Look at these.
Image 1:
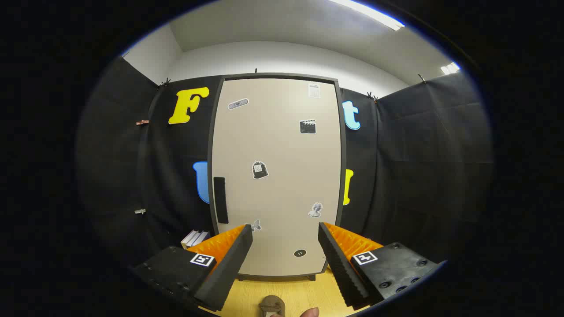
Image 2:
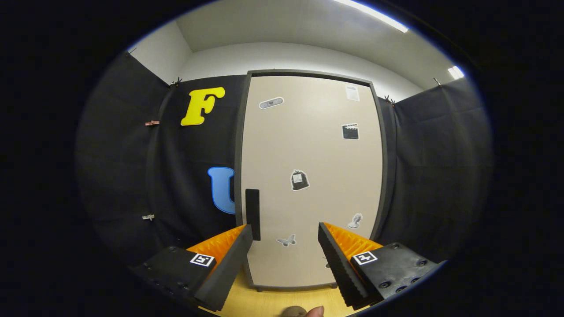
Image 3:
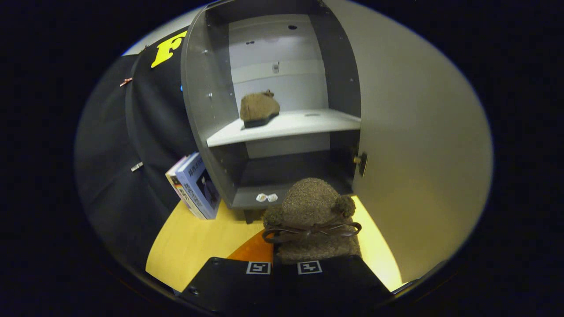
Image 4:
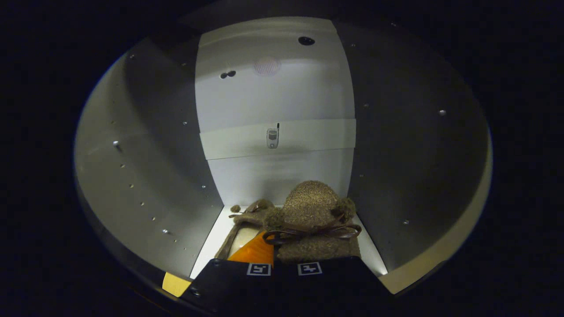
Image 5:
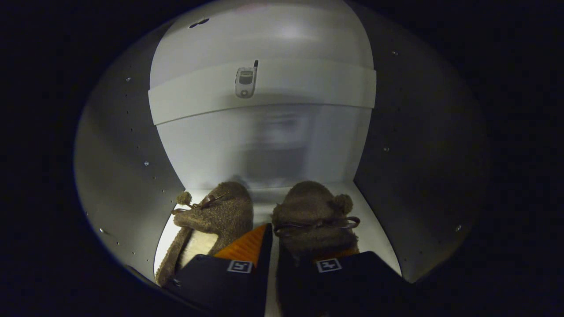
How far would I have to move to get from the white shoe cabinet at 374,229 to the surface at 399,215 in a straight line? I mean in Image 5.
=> 4.5 centimetres.
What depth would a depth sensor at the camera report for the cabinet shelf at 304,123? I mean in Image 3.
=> 28.9 centimetres.
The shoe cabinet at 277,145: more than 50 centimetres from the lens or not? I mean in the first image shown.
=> No.
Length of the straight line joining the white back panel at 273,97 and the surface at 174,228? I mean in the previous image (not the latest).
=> 33.0 centimetres.
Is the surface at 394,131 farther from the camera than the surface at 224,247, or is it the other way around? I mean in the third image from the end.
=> The surface at 224,247.
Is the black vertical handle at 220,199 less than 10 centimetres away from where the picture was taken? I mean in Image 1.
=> No.
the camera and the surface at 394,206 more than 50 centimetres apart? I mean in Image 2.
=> Yes.
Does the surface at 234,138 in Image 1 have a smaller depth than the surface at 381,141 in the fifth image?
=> No.
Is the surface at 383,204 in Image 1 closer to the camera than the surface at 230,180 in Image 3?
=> No.
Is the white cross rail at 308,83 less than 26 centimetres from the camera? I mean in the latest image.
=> Yes.
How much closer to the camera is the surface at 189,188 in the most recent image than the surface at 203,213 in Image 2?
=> 44.3 centimetres.
